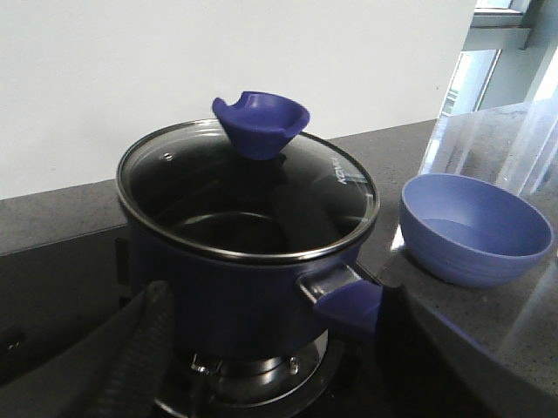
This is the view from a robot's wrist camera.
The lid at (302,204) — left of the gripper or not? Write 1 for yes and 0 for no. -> 0
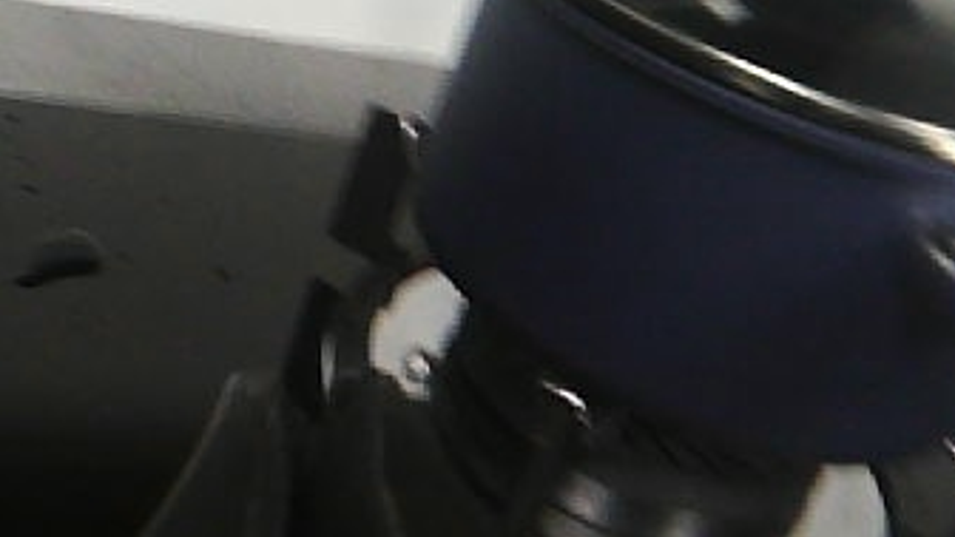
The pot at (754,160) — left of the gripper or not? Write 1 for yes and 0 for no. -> 0
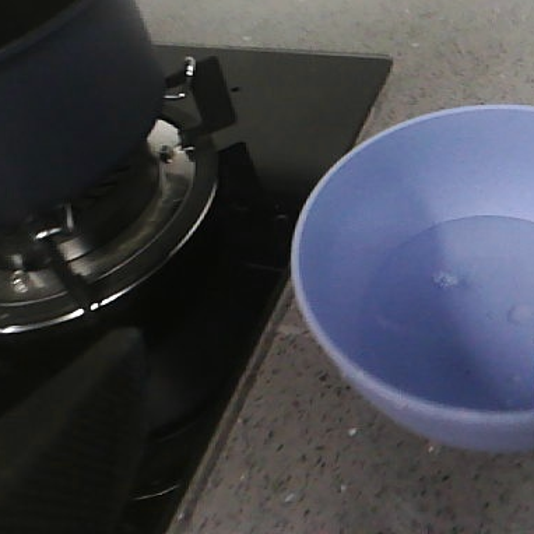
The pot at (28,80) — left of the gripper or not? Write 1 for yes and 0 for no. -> 1
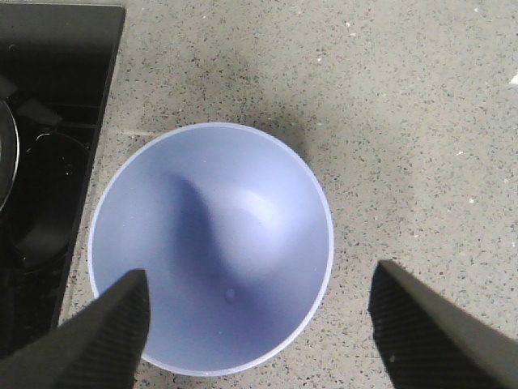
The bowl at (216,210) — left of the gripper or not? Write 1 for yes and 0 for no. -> 1
